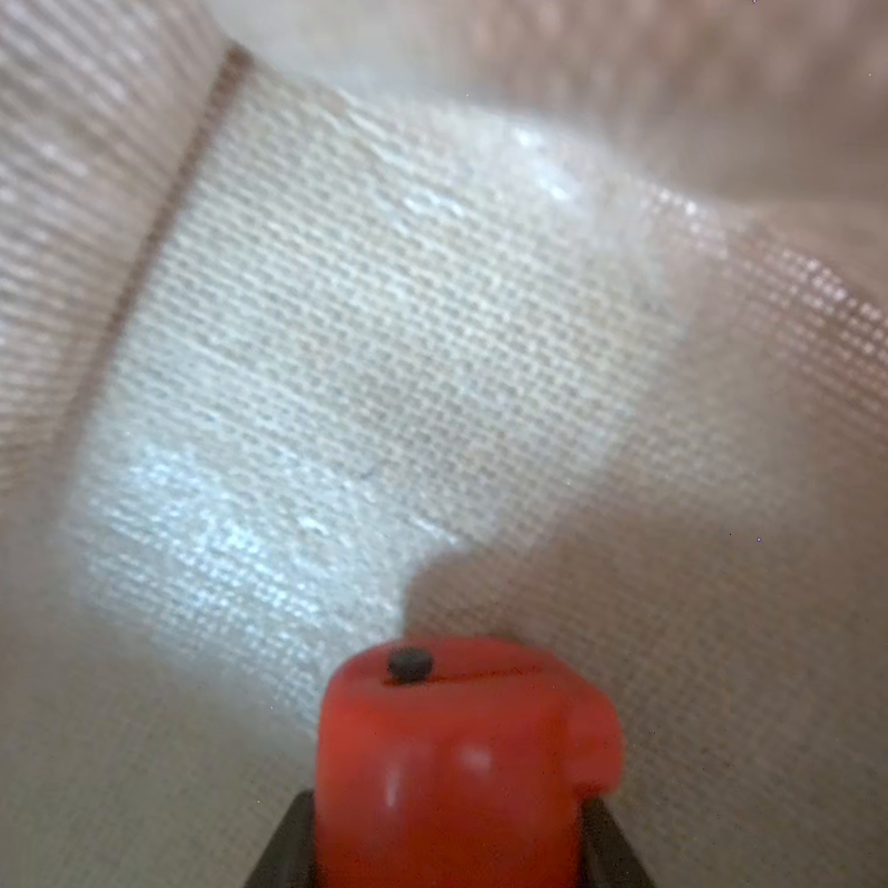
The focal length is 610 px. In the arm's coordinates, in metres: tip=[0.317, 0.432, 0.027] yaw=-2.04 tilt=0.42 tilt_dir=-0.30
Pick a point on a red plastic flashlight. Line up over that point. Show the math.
Red plastic flashlight: pixel (451, 877)
Going straight down, the gripper lands at: (452, 827)
Error right in the image ≈ 0.002 m
Error up in the image ≈ 0.010 m (as if seen from straight overhead; perspective puts the point's pixel below the landing spot)
Image right, in the arm's axes = (cos(yaw), sin(yaw)) = (cos(-2.04), sin(-2.04)) = (-0.452, -0.892)
Image up, in the arm's axes = (-sin(yaw), cos(yaw)) = (0.892, -0.452)
Move = error right × image right + error up × image up = 0.002 × (-0.452, -0.892) + 0.010 × (0.892, -0.452) = (0.008, -0.006) m
New position = tip + move = (0.317, 0.432) + (0.008, -0.006) = (0.325, 0.426) m
Distance to move = √(0.008² + (-0.006)²) = 0.010 m
Lined up before the move (within 0.02 m)? 0.010 < 0.02, so yes
